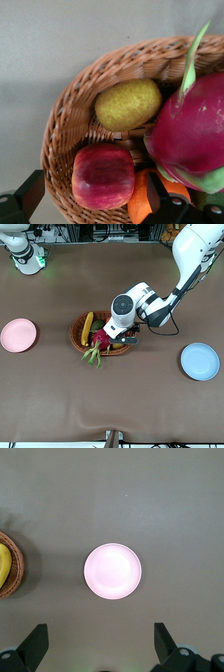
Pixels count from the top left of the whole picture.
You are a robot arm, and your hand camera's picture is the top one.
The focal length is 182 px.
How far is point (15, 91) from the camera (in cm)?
23.5
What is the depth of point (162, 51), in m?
0.15
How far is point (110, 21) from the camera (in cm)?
20.6
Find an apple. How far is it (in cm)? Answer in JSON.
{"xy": [103, 176], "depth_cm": 17.0}
